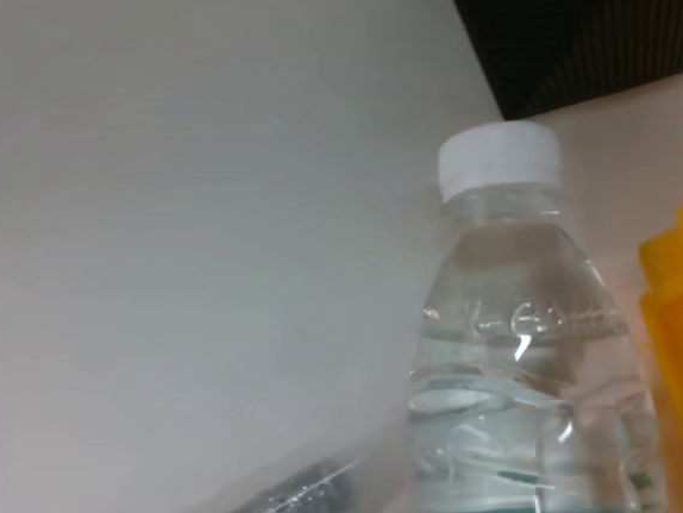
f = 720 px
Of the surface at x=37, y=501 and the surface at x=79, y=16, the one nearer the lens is the surface at x=37, y=501.
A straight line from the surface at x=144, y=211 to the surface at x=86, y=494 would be 79 mm long.
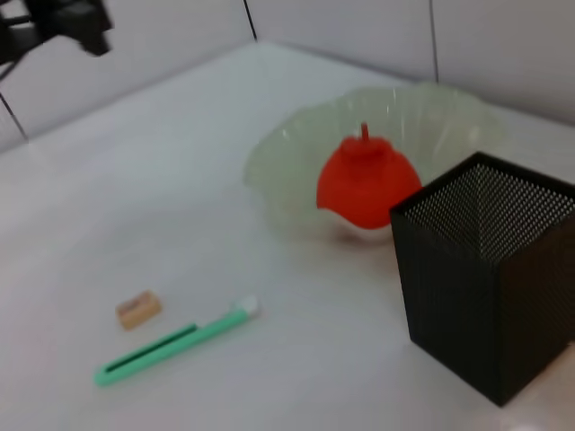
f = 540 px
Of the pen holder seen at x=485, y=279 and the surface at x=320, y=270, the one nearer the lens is the pen holder seen at x=485, y=279.
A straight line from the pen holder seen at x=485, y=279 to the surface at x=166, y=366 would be 238 mm long.
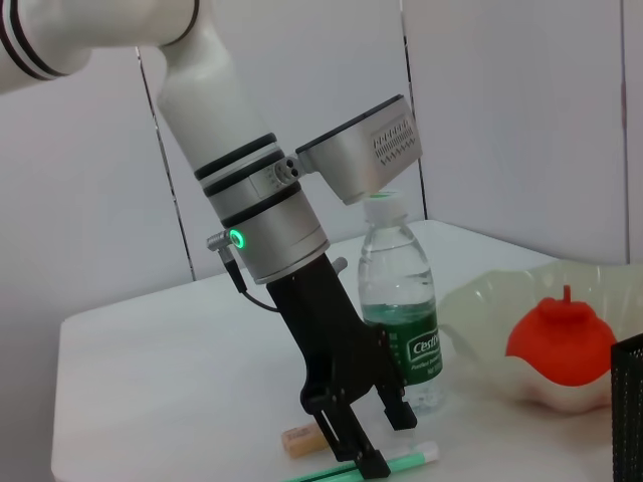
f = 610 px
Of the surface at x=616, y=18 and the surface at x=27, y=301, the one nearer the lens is the surface at x=616, y=18.
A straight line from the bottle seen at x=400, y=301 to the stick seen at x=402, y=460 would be 112 mm long.
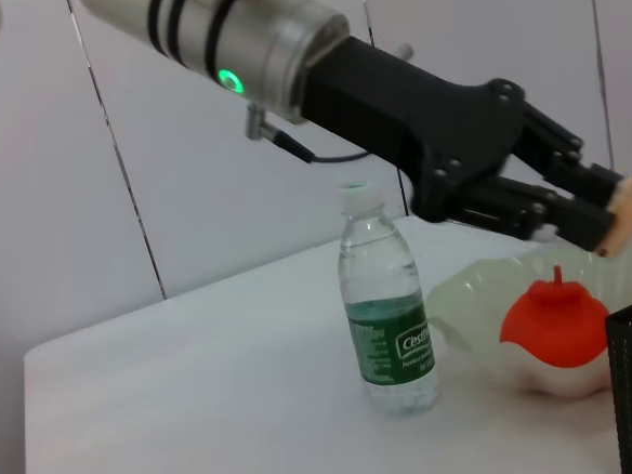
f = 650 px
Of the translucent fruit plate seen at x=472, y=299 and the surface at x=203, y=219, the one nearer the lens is the translucent fruit plate seen at x=472, y=299.
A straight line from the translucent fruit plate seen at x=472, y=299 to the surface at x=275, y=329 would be 234 mm long.
